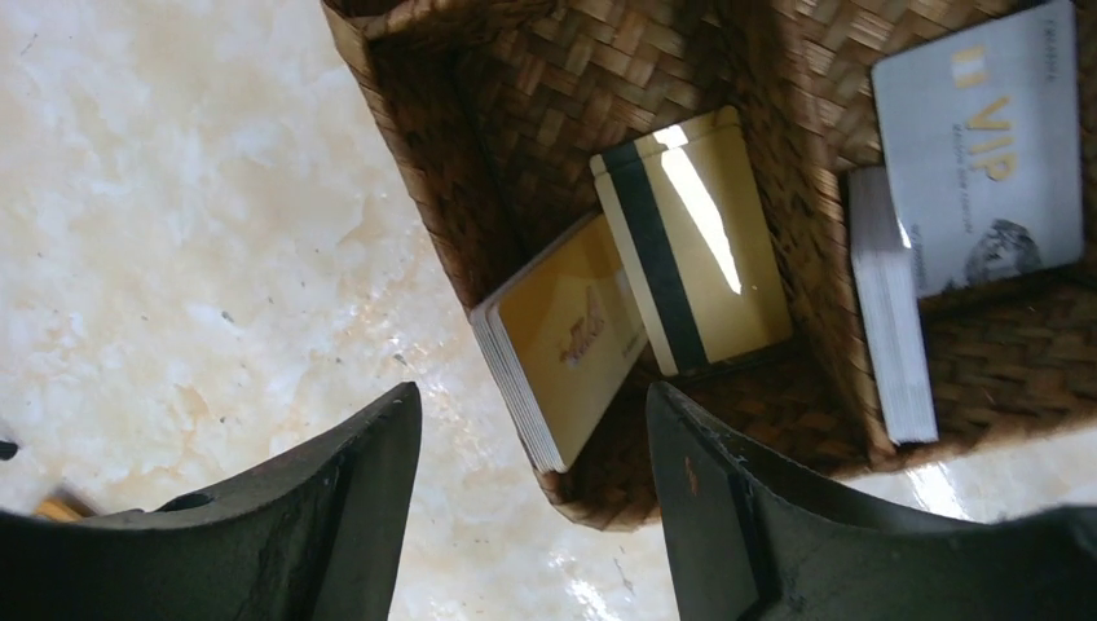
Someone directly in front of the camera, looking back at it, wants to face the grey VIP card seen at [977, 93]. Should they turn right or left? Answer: left
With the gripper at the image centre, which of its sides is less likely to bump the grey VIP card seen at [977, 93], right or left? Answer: left
